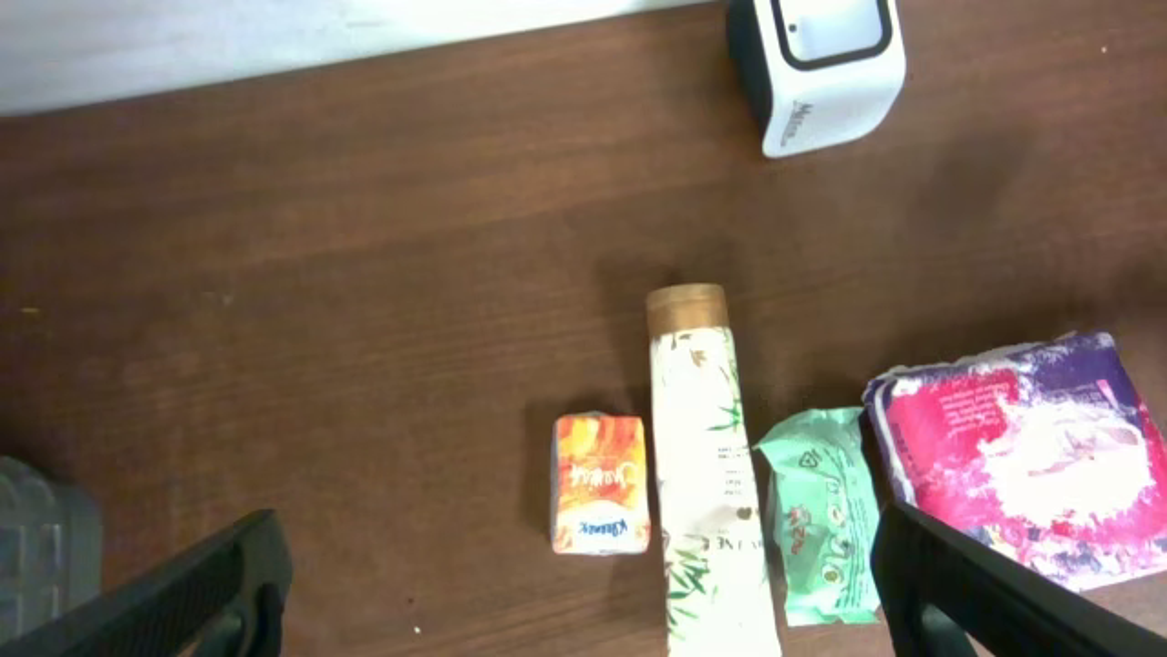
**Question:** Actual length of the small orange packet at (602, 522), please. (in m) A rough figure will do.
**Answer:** ~0.08 m

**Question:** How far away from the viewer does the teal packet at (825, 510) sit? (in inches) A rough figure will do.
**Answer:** ~12 in

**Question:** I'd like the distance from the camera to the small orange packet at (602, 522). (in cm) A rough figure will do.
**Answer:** ~33 cm

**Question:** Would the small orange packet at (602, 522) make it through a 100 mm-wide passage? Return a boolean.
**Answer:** true

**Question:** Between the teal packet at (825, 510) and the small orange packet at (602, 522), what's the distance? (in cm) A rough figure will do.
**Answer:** ~12 cm

